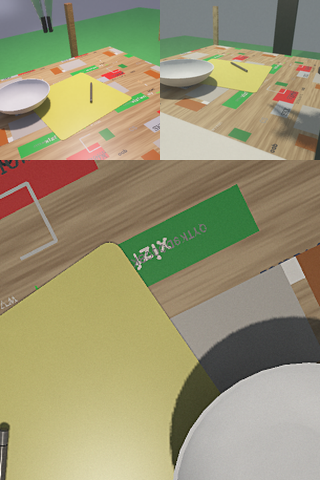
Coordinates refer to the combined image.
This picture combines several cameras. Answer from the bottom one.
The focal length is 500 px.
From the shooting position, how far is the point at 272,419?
407 mm

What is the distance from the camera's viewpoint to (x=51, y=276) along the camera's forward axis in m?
0.39

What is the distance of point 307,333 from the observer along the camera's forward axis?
40.8cm

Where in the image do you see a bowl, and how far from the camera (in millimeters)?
[306, 467], 414 millimeters

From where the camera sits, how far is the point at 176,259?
1.290ft
